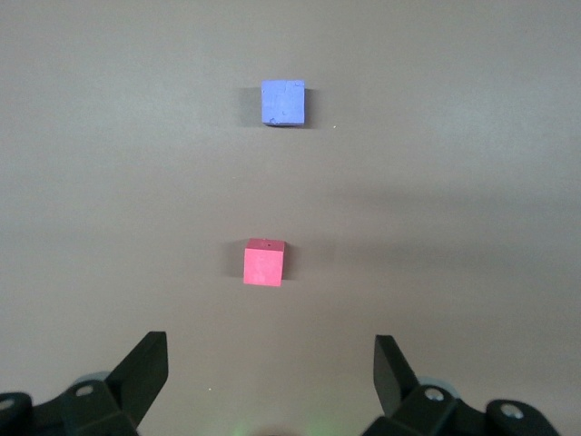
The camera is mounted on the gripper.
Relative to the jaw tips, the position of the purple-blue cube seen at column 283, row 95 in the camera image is higher.
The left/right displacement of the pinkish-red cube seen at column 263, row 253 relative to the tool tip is 37 mm left.
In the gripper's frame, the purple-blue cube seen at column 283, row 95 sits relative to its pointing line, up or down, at 211 mm up.
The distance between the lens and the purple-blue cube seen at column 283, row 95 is 499 mm.
